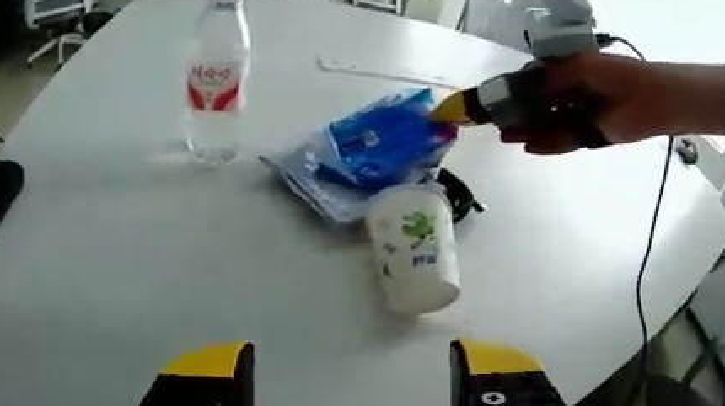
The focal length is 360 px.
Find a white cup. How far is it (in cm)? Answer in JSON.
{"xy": [413, 246], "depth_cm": 23.3}
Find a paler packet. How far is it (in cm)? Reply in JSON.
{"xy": [304, 174], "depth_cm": 30.9}
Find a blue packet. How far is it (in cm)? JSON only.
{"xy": [376, 142], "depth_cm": 34.5}
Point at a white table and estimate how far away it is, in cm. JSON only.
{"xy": [140, 277], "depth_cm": 21.3}
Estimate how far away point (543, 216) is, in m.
0.399
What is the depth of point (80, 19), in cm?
177.4
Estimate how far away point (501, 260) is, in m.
0.319
